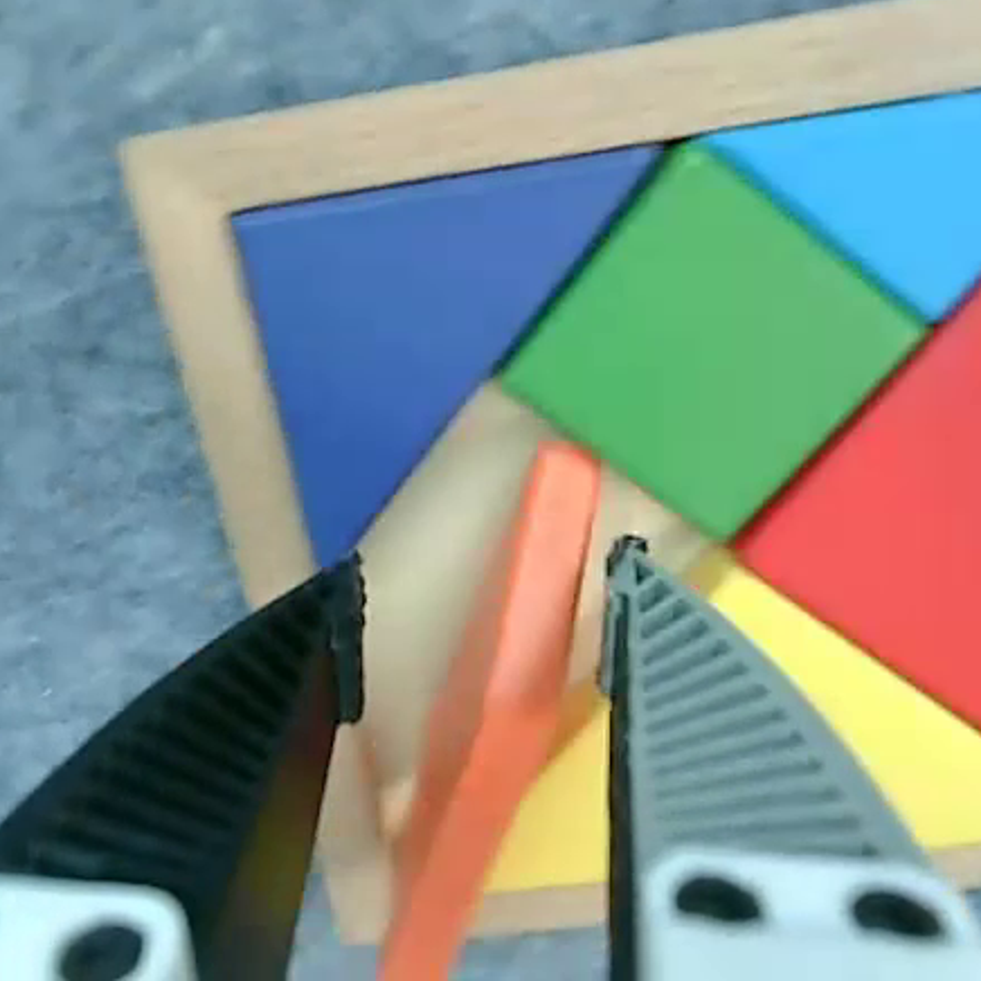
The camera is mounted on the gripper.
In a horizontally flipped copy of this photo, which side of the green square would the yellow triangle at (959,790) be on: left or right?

Left.

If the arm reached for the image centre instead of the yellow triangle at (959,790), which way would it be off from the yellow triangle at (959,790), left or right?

Left.

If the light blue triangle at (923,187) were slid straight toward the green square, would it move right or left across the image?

Left.

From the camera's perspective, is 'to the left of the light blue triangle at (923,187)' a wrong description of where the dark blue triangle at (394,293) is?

No.

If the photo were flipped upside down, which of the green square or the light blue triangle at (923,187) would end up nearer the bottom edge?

The light blue triangle.

